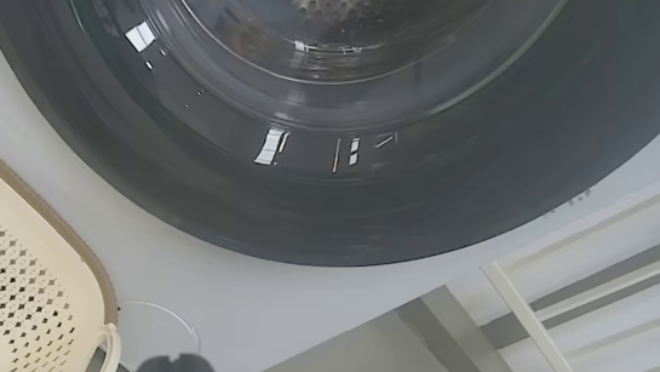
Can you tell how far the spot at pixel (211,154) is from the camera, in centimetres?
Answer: 42.0 centimetres.
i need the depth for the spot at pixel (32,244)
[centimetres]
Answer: 47.1 centimetres.
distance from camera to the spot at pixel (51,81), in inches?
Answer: 15.3 inches.
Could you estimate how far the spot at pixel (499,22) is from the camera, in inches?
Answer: 16.7 inches.
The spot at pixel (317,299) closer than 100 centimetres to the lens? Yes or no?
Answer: Yes.
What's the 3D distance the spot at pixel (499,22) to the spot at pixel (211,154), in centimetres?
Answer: 20.2 centimetres.
